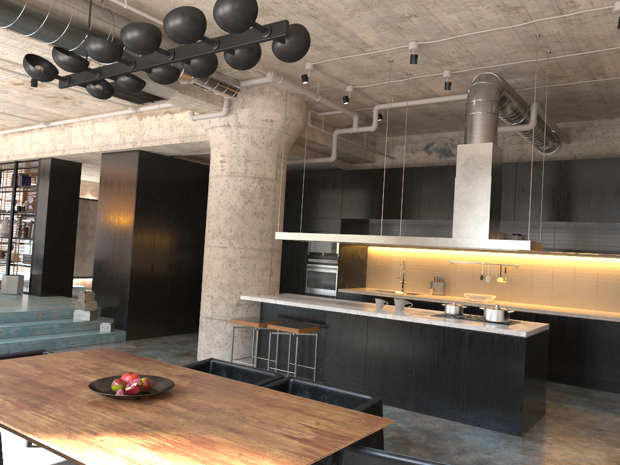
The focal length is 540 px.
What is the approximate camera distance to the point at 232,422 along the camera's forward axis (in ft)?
8.08

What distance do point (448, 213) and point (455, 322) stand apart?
10.6 ft

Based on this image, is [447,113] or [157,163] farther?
[157,163]

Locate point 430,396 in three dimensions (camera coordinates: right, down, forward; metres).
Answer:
(1.21, 1.64, 5.36)

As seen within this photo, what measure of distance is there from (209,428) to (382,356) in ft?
11.7

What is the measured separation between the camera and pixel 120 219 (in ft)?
28.4

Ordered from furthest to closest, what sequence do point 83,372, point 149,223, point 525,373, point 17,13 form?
point 149,223 > point 525,373 > point 17,13 > point 83,372

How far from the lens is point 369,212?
29.6 feet

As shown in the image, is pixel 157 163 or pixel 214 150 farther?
pixel 157 163

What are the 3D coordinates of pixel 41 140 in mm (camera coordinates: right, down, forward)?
(-4988, -1704, 9974)

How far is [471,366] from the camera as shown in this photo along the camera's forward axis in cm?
514

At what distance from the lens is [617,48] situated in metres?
5.35

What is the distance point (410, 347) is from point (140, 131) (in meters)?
5.35

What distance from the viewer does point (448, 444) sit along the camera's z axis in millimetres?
4553

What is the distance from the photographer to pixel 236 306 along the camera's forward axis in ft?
23.0

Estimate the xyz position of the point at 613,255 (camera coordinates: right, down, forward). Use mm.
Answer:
(4416, 339, 7808)

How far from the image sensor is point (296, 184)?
9.94m

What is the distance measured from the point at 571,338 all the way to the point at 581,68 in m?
3.47

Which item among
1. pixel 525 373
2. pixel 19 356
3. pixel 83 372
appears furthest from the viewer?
pixel 525 373

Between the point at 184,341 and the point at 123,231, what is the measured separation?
2.03m

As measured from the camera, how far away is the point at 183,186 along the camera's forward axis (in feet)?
30.4

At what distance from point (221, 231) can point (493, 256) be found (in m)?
4.52

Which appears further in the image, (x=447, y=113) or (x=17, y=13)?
(x=447, y=113)
